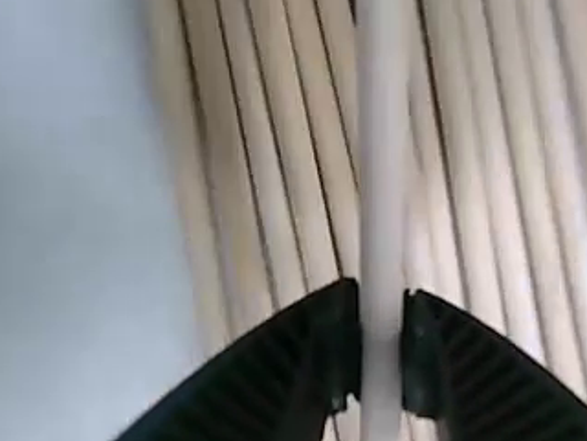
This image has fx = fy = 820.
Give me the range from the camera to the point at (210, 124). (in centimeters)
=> Approx. 14.7 cm
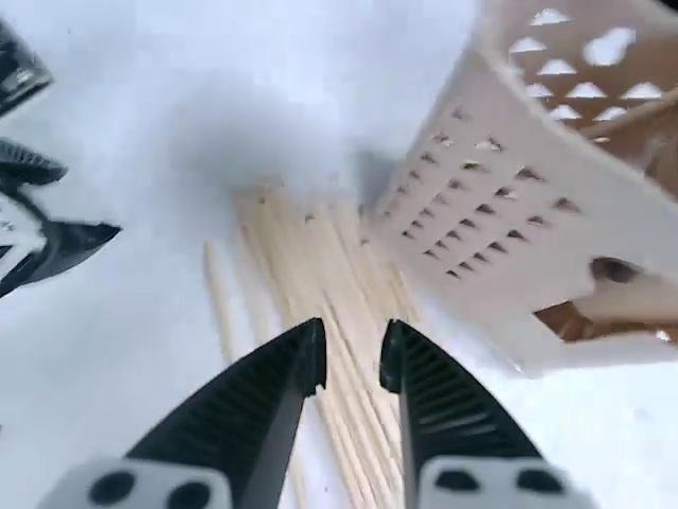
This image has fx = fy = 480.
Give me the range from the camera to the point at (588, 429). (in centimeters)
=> Approx. 27.9 cm
